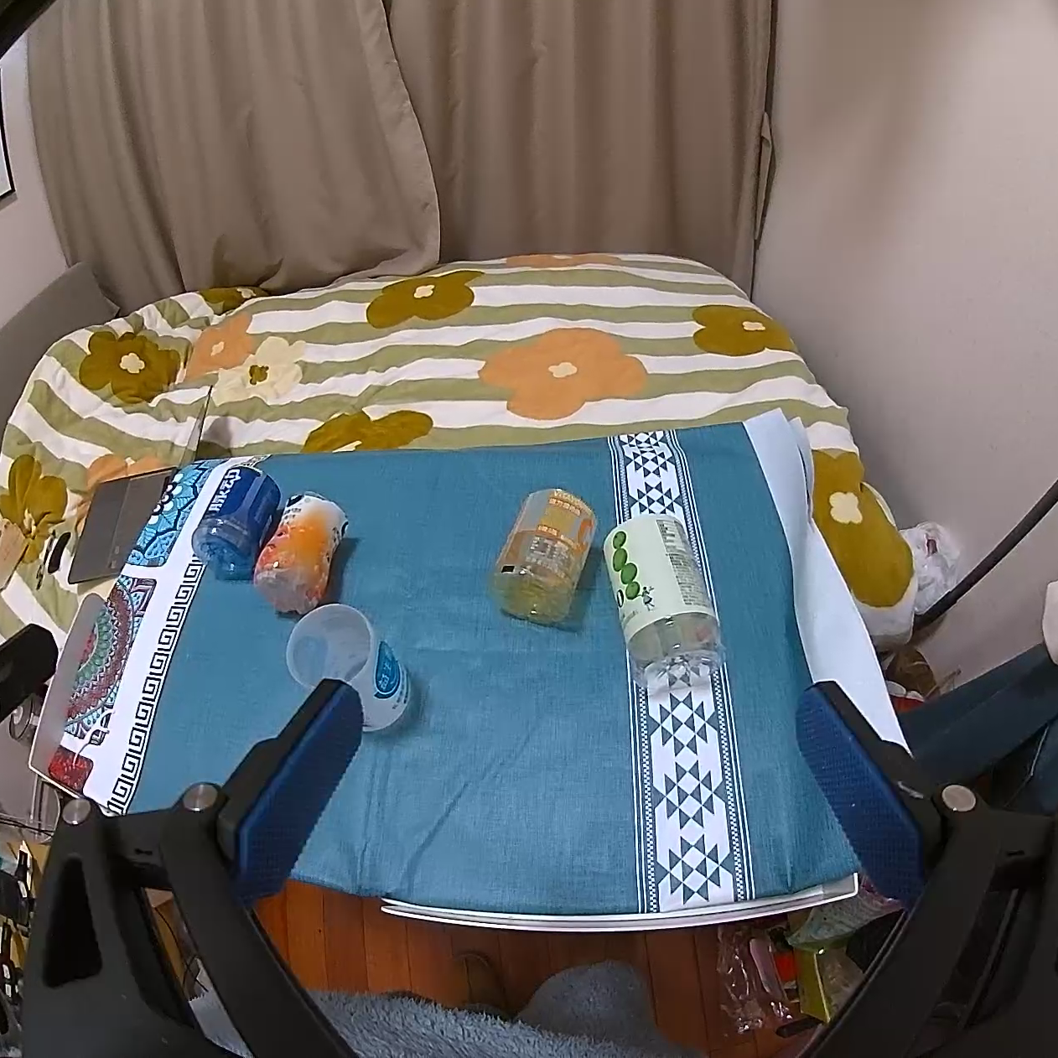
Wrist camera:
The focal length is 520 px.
<question>How far into the scene is the green-dotted white bottle at (669, 620), counting from the camera?</question>
<answer>~30.4 cm</answer>
<question>For the green-dotted white bottle at (669, 620), is its width over 10 cm? Reply YES or NO.</question>
<answer>NO</answer>
<question>How much is the distance from the green-dotted white bottle at (669, 620) to the cup at (334, 643)?</question>
<answer>~21.1 cm</answer>
<question>What is the longest dimension of the green-dotted white bottle at (669, 620)?</question>
<answer>~10.3 cm</answer>
